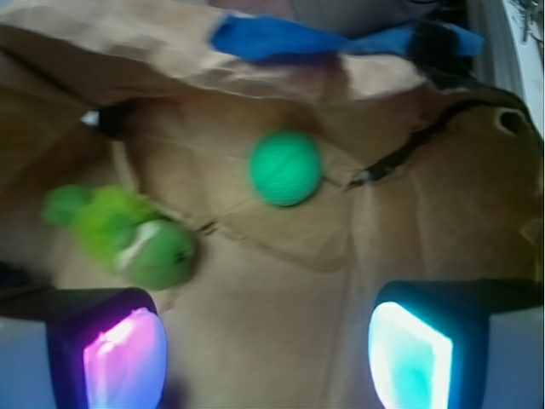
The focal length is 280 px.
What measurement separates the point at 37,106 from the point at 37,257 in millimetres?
92

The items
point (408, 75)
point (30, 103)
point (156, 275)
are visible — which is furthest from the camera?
point (156, 275)

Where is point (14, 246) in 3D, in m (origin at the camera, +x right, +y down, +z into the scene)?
(-0.133, 0.021, 0.142)

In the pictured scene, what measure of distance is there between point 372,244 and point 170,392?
13.1 cm

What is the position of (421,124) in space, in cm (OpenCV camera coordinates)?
(5.5, -2.9, 9.3)

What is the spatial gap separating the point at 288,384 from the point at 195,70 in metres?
0.147

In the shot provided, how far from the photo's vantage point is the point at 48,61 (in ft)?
0.287

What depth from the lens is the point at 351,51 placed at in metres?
0.065

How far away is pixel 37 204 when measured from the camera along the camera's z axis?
14.7cm

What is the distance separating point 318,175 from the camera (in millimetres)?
151

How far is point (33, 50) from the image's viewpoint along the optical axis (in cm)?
8.0

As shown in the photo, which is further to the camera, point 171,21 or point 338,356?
point 338,356

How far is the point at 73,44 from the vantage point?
79mm

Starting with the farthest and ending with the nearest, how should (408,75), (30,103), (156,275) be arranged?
1. (156,275)
2. (30,103)
3. (408,75)

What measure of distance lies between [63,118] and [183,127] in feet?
0.226

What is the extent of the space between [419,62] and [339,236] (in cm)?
11.0

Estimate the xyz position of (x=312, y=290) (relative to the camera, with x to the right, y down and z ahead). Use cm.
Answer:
(2.9, 4.5, 15.3)

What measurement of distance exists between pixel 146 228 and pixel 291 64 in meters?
0.095

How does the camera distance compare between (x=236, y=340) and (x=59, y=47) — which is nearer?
(x=59, y=47)

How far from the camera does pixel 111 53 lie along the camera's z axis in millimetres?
79

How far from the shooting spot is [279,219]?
16.1cm

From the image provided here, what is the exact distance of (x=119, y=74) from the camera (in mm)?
109

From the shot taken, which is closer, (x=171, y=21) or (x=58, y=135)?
(x=171, y=21)
